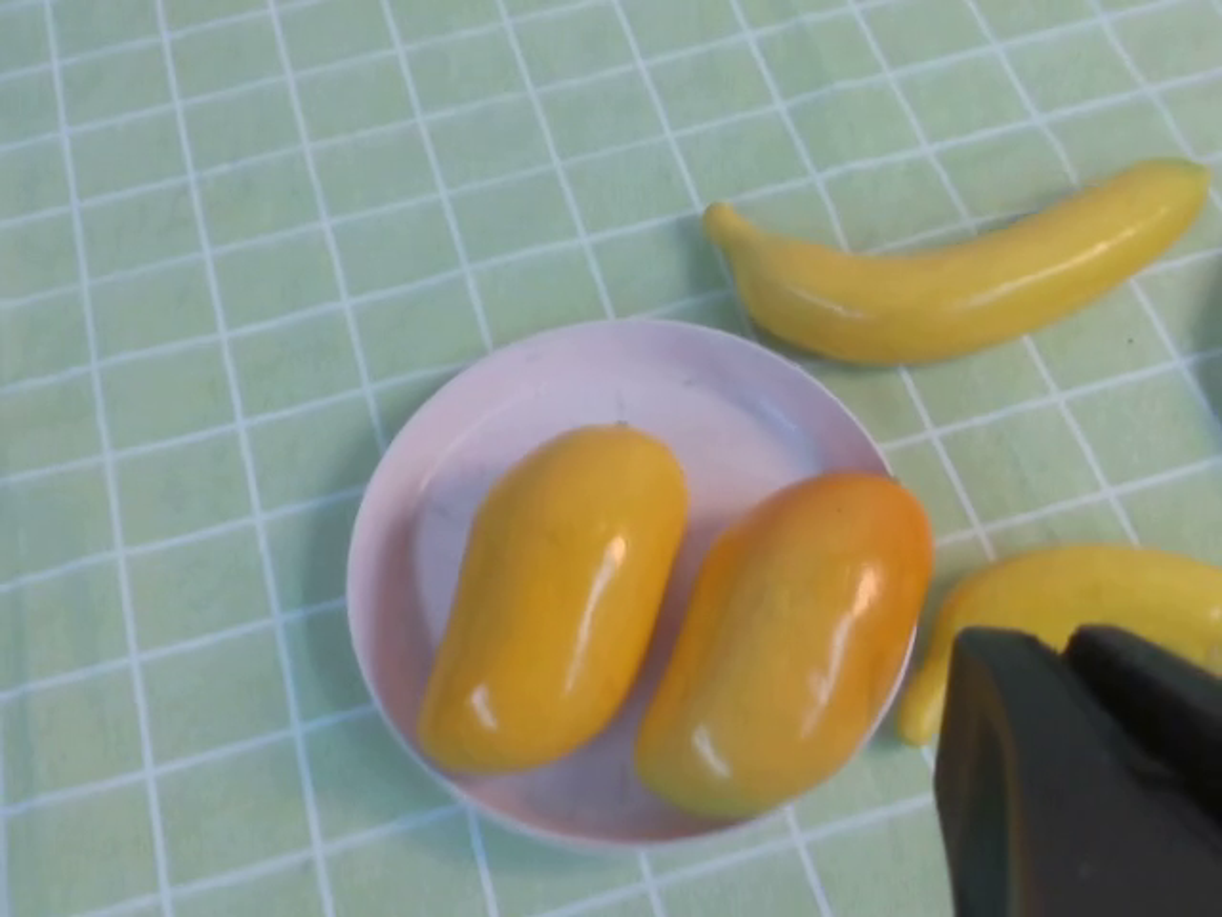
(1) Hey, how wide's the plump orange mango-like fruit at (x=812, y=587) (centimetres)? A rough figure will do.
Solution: 6cm.
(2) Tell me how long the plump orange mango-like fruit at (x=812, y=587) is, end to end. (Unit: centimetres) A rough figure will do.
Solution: 11cm.
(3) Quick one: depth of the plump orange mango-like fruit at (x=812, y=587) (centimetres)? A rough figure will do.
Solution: 33cm.
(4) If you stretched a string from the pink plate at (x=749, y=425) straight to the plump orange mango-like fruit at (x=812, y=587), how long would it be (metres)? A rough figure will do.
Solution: 0.10m.
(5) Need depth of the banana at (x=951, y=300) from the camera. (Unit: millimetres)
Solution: 402mm.
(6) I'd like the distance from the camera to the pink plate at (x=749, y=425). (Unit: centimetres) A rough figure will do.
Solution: 42cm.
